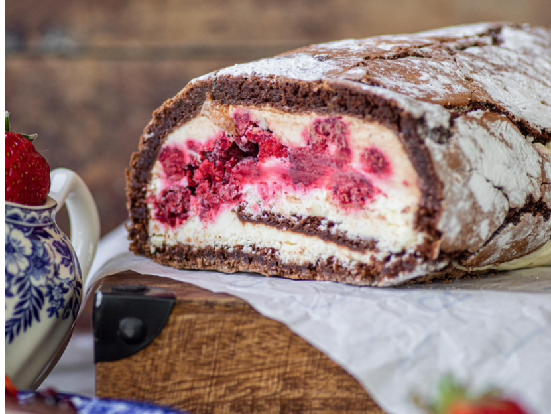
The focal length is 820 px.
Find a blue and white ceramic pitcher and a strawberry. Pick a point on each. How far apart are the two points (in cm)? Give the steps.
Blue and white ceramic pitcher: pixel (46, 276), depth: about 27.4 cm
Strawberry: pixel (25, 170), depth: about 28.4 cm
Difference across the image: about 3.7 cm
Depth difference = 28.4 - 27.4 = 1.0 cm
Distance = sqrt(difference across the image^2 + depth difference^2) = sqrt(3.7^2 + 1.0^2) = 3.8 cm
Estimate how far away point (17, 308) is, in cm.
26.4
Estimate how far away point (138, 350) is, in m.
0.27
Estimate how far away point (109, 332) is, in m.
0.27
